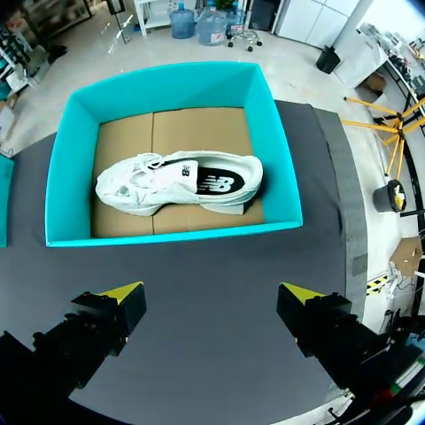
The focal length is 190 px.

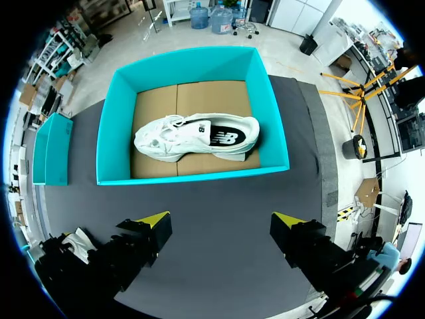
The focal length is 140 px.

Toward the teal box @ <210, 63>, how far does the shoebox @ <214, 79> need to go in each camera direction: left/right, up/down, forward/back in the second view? left by 0.4 in / up by 0.3 in / back by 2.8 in
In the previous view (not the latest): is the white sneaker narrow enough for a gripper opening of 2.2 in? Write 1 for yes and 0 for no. 0
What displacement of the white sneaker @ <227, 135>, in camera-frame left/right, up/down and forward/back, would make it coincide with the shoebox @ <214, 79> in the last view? left by 1.3 in / up by 7.6 in / forward by 2.4 in
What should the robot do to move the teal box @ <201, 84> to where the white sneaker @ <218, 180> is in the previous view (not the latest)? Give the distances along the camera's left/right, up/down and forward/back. right by 1.3 in / down by 7.9 in / forward by 0.3 in
